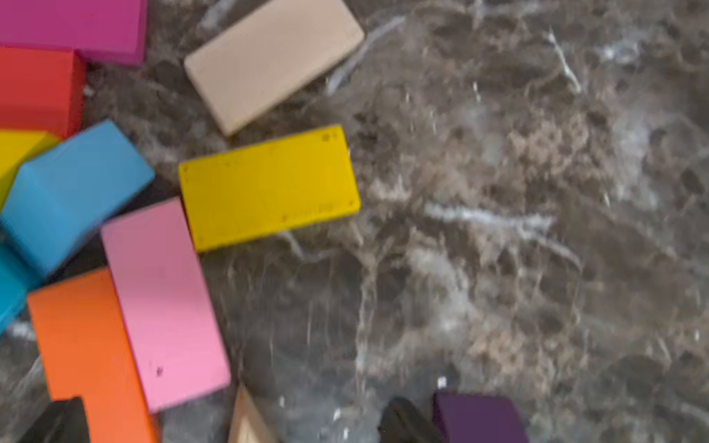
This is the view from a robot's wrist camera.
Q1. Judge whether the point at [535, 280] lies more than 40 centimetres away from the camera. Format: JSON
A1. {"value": false}

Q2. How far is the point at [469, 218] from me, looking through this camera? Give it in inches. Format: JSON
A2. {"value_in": 7.6}

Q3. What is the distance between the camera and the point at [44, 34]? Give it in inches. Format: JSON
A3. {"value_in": 5.3}

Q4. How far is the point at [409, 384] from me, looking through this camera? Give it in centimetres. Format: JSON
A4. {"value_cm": 18.8}

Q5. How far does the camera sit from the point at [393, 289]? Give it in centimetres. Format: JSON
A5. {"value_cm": 18.6}

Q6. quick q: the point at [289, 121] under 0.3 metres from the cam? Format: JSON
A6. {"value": true}

